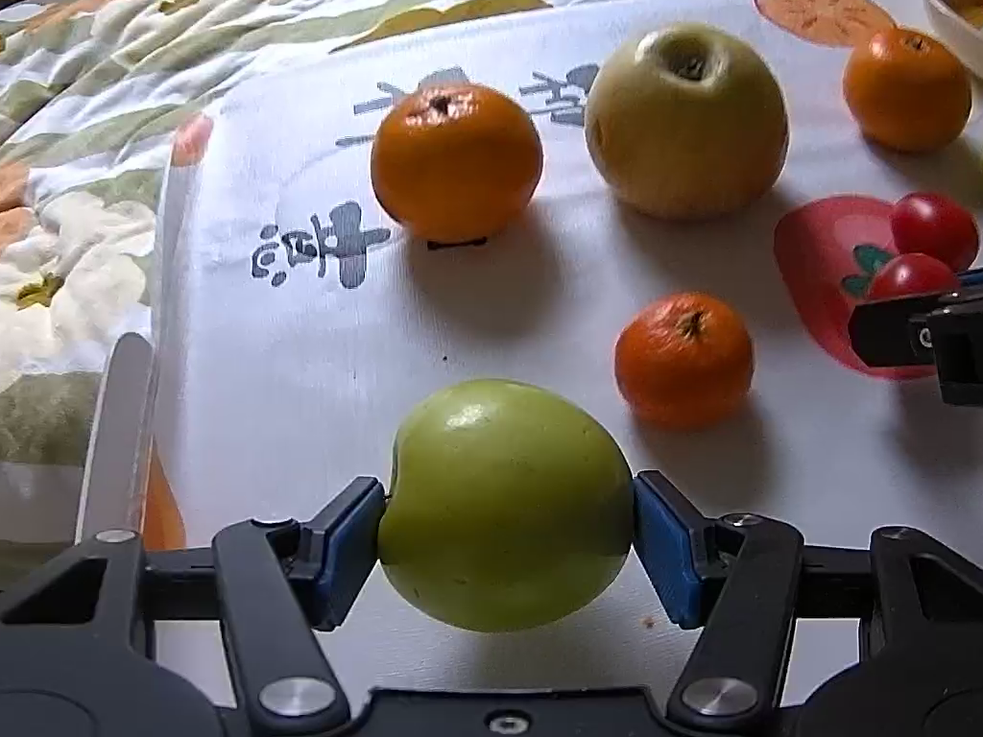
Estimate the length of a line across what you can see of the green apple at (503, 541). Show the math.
True size ~ 5.0 cm
Edges: (486, 632), (533, 387)
Apparent size = sqrt((533 - 486)**2 + (632 - 387)**2) = 249 px
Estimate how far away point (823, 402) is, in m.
0.204
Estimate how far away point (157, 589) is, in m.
0.090
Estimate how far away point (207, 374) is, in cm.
23.6
